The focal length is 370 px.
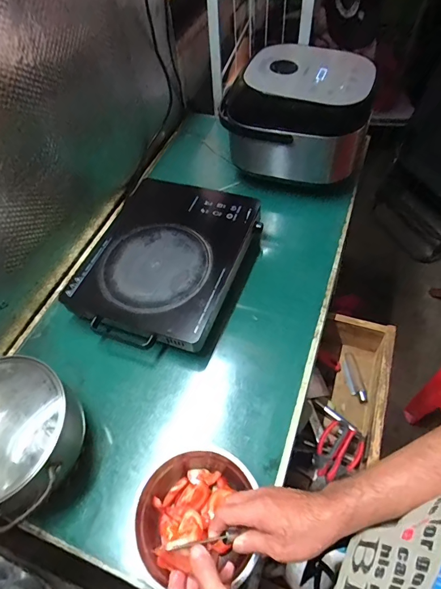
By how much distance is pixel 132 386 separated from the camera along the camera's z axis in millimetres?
690

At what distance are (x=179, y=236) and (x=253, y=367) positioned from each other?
0.336 metres

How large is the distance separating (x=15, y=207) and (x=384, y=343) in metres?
0.806

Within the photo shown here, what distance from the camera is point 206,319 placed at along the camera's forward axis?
703 millimetres

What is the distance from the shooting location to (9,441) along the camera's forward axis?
52.1cm

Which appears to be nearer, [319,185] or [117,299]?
[117,299]

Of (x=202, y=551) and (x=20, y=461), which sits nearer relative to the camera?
(x=202, y=551)

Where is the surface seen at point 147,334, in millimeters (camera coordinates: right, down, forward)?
(-143, 78, 717)

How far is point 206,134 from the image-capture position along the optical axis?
1220 mm

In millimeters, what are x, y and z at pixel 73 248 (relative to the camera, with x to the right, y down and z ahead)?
(-366, -114, 919)

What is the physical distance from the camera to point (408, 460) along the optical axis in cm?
38.9

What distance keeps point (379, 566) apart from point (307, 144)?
0.805 meters

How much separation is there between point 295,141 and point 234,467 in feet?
2.338

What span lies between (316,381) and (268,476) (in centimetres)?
30.1

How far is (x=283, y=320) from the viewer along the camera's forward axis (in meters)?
0.826

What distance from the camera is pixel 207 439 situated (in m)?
0.622

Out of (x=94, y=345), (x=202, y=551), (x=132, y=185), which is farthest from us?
(x=132, y=185)

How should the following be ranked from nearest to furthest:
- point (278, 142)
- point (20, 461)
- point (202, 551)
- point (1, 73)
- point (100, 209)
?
point (202, 551) < point (20, 461) < point (1, 73) < point (278, 142) < point (100, 209)

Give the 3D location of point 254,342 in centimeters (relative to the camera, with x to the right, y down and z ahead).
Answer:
(6.8, 9.5, 73.0)

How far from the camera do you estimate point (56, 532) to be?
0.562 metres

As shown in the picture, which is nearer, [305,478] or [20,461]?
[20,461]

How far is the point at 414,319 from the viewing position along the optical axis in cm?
175.9

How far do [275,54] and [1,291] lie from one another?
0.840 metres
